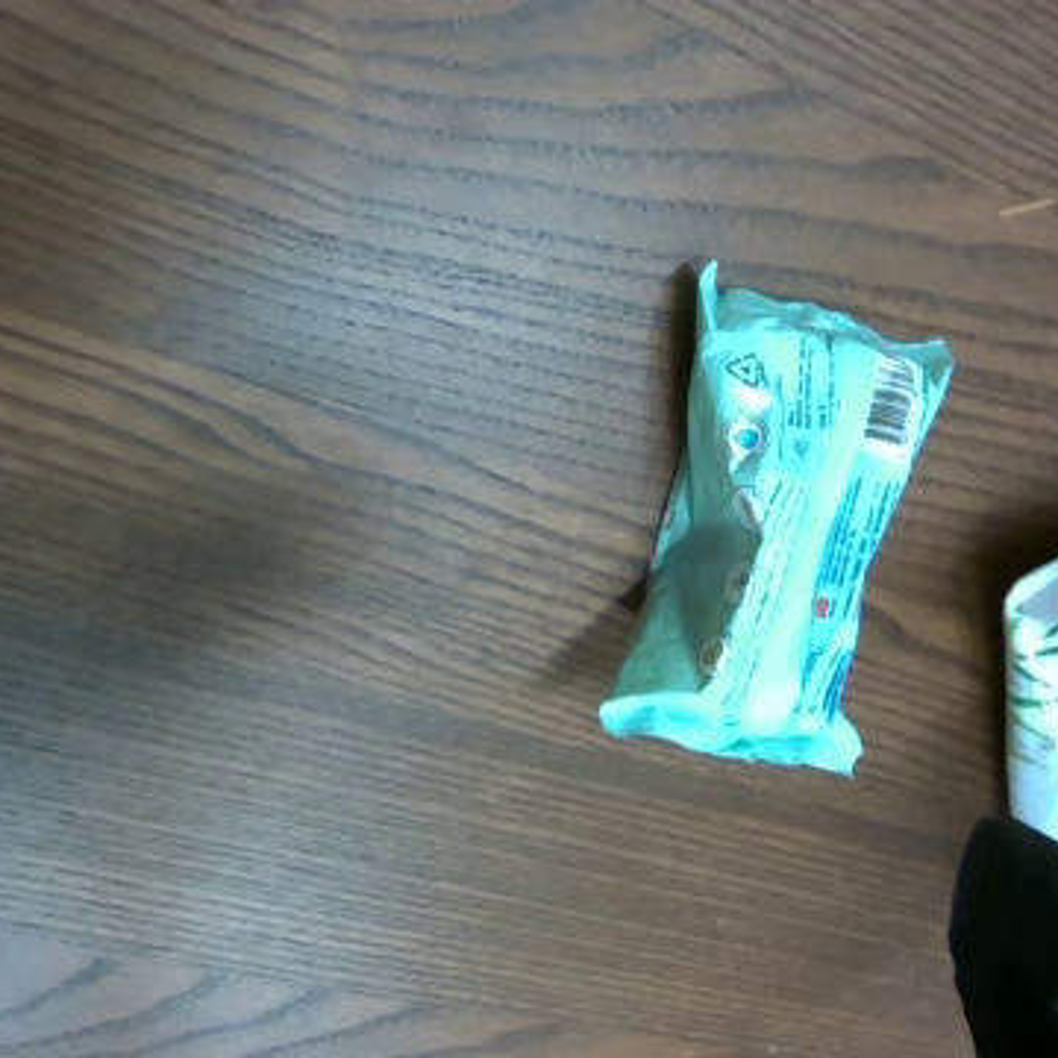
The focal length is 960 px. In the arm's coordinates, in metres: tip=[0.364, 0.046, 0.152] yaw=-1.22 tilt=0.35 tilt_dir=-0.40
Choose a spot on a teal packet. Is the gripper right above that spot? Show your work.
Teal packet: pixel (818, 398)
Spot straight below the gripper: (287, 540)
Gap right in the picture ≈ 0.131 m
Gap up in the picture ≈ 0.038 m
Picture right, in the arm's axes = (cos(yaw), sin(yaw)) = (cos(-1.22), sin(-1.22)) = (0.344, -0.939)
Picture up, in the arm's axes = (-sin(yaw), cos(yaw)) = (0.939, 0.344)
Move = gap right · picture right + gap up · picture up = 0.131 · (0.344, -0.939) + 0.038 · (0.939, 0.344) = (0.081, -0.110) m
Target = tip + move = (0.364, 0.046) + (0.081, -0.110) = (0.445, -0.064) m
Length of the move = √(0.081² + (-0.110)²) = 0.137 m
Lined up (within 0.02 m)? 0.137 ≥ 0.02, so no
